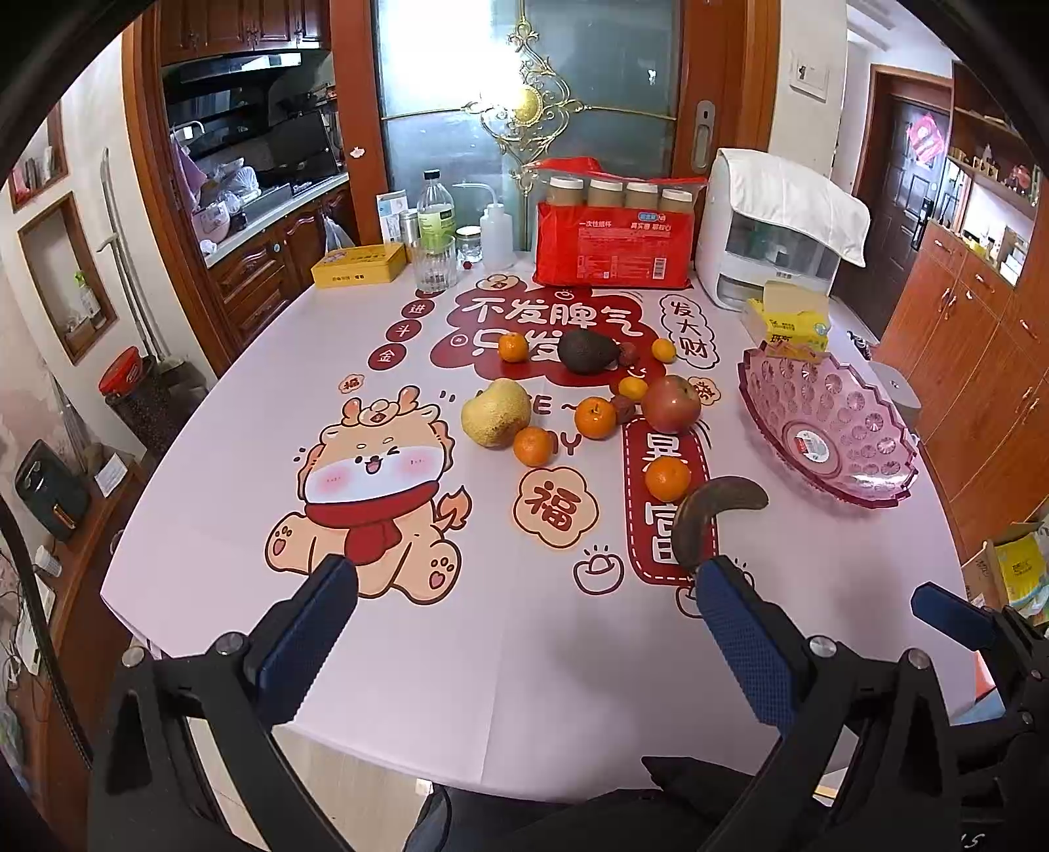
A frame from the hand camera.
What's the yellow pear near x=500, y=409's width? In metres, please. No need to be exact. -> 0.07 metres
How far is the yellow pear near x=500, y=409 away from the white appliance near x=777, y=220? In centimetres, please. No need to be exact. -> 53 centimetres
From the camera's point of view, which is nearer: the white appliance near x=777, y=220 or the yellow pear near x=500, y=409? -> the yellow pear
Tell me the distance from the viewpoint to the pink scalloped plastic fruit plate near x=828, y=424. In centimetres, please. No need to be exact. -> 44 centimetres
